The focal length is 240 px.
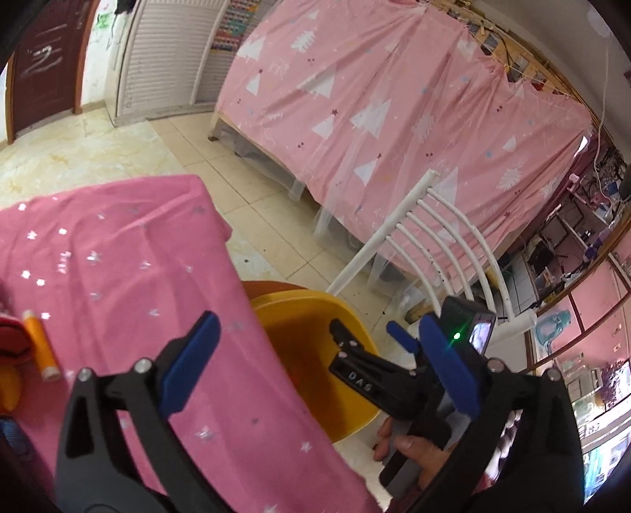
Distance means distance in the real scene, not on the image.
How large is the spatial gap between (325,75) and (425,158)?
0.71m

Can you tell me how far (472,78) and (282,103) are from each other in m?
1.07

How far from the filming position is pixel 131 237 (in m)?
0.18

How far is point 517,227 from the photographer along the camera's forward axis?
0.84 metres

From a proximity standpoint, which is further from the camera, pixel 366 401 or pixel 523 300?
pixel 523 300

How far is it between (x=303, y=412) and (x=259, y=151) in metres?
1.73

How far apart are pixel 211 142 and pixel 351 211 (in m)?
1.25

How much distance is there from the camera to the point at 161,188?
0.23 meters

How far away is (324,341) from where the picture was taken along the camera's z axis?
429mm

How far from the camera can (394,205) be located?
1.19 metres

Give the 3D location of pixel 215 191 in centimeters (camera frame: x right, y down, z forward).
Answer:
(-62.9, -35.0, 134.7)

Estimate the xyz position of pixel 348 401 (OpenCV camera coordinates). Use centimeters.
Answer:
(5.0, 25.9, 35.5)

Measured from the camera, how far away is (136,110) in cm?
132.2

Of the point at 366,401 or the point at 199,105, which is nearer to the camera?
the point at 366,401

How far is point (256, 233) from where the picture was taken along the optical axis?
1.29 meters

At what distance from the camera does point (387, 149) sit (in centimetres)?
111.0

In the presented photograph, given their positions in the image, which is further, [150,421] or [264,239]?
[264,239]
